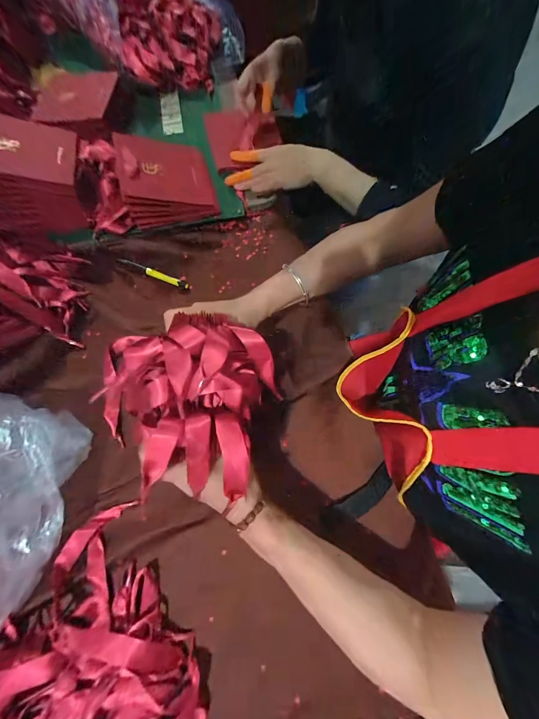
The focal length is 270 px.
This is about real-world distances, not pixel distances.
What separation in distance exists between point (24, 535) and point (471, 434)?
0.423 meters

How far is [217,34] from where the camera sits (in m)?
0.599

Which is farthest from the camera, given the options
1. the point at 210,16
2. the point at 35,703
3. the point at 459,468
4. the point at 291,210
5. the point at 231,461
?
the point at 210,16

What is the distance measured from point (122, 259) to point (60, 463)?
1.041ft

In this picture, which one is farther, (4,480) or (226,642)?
(226,642)

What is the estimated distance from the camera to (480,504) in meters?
0.170

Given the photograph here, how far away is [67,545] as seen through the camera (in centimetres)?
31.4

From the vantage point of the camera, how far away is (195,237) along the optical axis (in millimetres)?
467

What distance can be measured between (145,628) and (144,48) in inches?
35.70

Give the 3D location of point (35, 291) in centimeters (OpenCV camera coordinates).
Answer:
(-33.4, -9.7, 38.1)

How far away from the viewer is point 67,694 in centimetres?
26.2

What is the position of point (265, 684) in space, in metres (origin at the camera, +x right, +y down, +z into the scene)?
(-0.004, 0.354, 0.292)

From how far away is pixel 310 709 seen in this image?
0.927 feet

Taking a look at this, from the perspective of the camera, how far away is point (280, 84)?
53.5 centimetres

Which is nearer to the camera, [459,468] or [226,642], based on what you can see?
[459,468]

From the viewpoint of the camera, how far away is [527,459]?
148mm

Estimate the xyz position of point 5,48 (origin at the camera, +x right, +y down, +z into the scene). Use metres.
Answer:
(-0.552, -0.649, 0.559)

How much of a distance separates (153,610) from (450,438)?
0.359 metres

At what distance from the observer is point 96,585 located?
31.6 centimetres

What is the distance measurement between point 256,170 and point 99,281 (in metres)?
0.328

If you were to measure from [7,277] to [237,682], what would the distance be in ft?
1.833

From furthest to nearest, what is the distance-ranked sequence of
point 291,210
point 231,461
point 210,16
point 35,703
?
point 210,16, point 291,210, point 35,703, point 231,461

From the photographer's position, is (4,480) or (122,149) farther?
(122,149)
